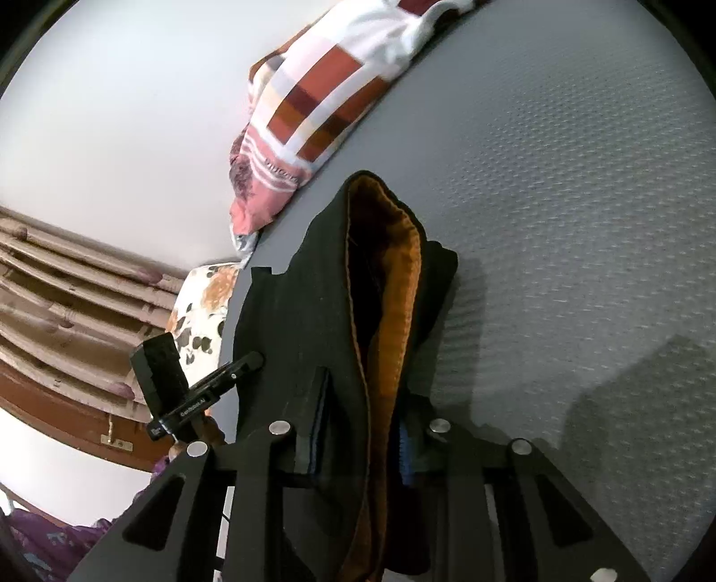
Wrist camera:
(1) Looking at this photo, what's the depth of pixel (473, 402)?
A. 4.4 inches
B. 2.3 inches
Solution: A
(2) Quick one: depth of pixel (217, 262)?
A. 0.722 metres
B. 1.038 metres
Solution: B
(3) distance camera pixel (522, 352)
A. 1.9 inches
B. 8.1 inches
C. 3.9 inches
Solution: C
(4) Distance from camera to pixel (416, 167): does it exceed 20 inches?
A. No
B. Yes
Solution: A
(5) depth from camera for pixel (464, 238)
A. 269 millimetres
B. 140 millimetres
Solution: B
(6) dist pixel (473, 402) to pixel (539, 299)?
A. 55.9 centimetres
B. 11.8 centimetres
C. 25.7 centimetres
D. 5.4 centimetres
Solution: D
